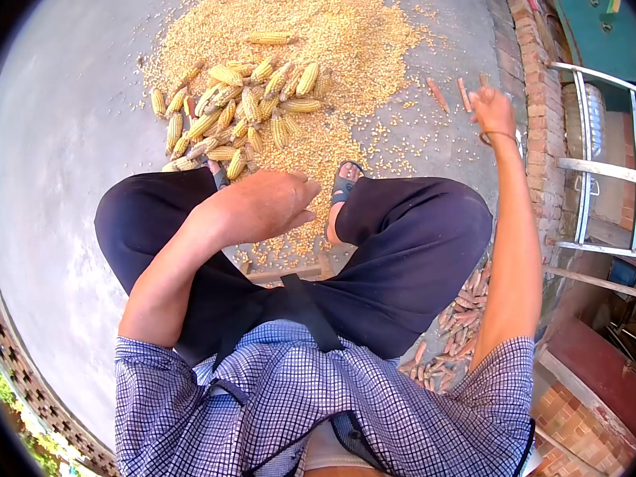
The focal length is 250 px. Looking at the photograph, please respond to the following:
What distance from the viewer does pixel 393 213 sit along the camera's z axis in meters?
0.376

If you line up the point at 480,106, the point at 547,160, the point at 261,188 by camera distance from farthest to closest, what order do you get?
the point at 547,160 → the point at 480,106 → the point at 261,188

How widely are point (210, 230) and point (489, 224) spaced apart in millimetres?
335

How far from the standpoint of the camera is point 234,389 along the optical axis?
196 mm

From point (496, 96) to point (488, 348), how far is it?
379mm

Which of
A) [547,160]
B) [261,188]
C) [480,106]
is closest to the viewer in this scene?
[261,188]

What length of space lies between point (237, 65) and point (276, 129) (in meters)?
0.232

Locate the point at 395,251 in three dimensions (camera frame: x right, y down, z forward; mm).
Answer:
(111, 19, 341)

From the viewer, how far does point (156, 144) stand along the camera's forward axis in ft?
1.981

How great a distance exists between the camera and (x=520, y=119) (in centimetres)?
68.4

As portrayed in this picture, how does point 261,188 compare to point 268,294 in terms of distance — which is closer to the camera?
point 261,188

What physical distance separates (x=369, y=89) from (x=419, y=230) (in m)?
0.540

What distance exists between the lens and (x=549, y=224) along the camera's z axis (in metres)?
0.727

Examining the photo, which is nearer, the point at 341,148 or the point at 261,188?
the point at 261,188

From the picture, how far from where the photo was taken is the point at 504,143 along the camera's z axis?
0.825 ft

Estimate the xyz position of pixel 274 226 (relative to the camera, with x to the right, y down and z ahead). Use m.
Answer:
(-0.043, -0.012, 0.238)

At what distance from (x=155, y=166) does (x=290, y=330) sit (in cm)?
65.6

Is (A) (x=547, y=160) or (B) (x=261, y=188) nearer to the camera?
(B) (x=261, y=188)

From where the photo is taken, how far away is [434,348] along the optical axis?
3.186 feet

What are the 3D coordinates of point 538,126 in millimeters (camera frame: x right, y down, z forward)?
(930, -480, 636)

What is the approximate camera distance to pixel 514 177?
0.247m

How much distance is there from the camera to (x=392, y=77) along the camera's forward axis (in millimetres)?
616

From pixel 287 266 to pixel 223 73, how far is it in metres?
0.600
